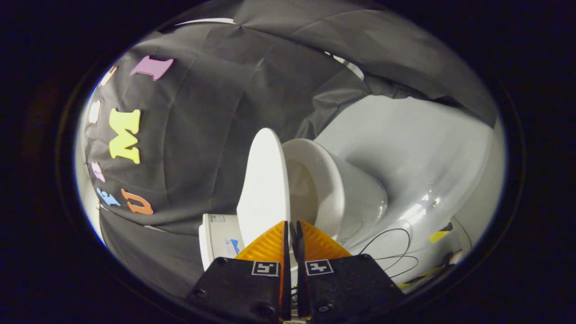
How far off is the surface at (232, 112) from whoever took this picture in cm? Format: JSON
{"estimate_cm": 77.6}
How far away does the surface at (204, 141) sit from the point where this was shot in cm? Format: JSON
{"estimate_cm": 79.0}
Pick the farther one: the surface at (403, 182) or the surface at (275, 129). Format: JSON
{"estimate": "surface at (275, 129)"}
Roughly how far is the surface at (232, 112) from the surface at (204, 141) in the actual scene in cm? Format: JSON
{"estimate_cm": 27.9}
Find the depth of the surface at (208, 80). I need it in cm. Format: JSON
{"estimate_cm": 57.1}
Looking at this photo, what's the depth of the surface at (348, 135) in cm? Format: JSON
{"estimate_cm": 74.7}
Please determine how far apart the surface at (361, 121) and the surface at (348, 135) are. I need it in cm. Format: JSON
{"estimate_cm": 11.8}
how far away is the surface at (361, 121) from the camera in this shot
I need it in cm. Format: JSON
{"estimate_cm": 68.0}
